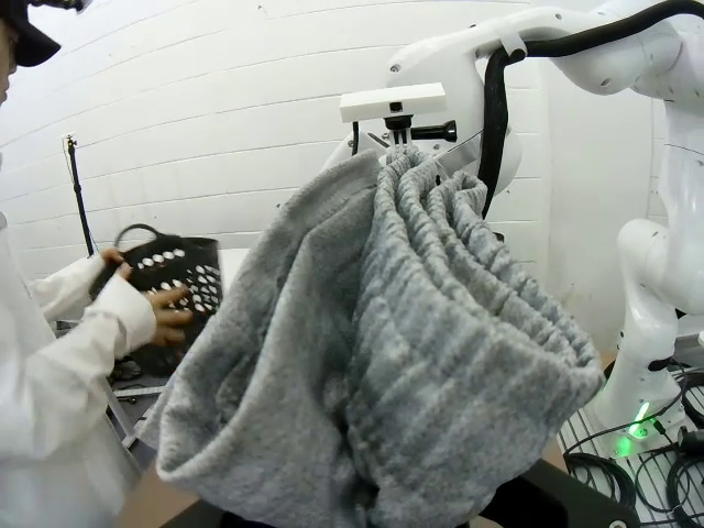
the spot at 557,135 camera distance ... 1.42 metres.
camera-to-spot at 543,265 distance ... 1.62 metres.
the spot at 235,172 → the spot at 557,135 length ... 1.39 metres.
the spot at 651,241 vs the spot at 235,172 nearer camera ... The spot at 651,241.
more remote of the spot at 305,178 and the spot at 52,231 ... The spot at 52,231.
the spot at 613,296 camera distance ... 1.61 metres.
real distance the spot at 52,231 to the spot at 543,265 ... 2.68 metres.
